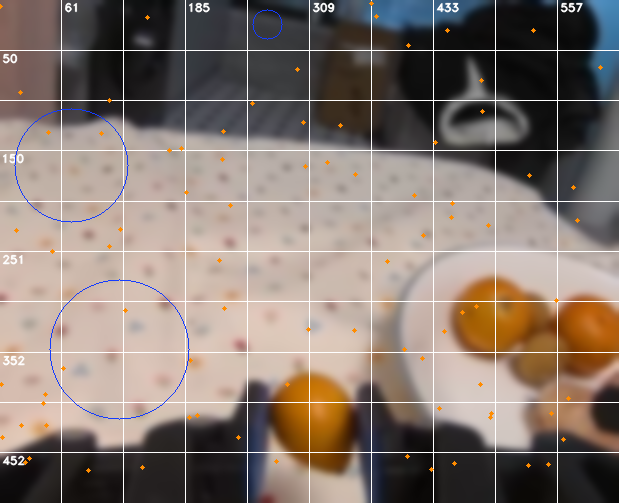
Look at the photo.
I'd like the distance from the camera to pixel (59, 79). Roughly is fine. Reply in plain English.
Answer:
The camera is separated from pixel (59, 79) by 1361 mm.
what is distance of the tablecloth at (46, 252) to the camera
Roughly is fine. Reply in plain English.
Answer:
In this image, the depth of the tablecloth at (46, 252) is roughly 311 mm.
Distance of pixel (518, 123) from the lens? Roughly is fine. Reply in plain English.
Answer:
The z-distance from the camera to pixel (518, 123) is 1113 mm.
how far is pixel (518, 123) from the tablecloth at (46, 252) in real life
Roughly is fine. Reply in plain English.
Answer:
Measured point to point, the tablecloth at (46, 252) and pixel (518, 123) are 1016 mm apart.
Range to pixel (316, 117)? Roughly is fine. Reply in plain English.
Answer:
Pixel (316, 117) is at a depth of 2558 mm.
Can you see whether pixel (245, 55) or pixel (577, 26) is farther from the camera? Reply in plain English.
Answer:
Of pixel (245, 55) and pixel (577, 26), the one sitting further away is pixel (245, 55).
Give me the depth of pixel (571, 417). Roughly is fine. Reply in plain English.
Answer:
Looking through the camera, pixel (571, 417) is about 247 mm away.
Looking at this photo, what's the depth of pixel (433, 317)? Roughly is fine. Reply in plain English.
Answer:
As far as I can tell, pixel (433, 317) is 290 mm from the camera.
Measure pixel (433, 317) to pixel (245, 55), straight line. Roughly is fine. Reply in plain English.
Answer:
A straight line from pixel (433, 317) to pixel (245, 55) would be 2631 mm long.
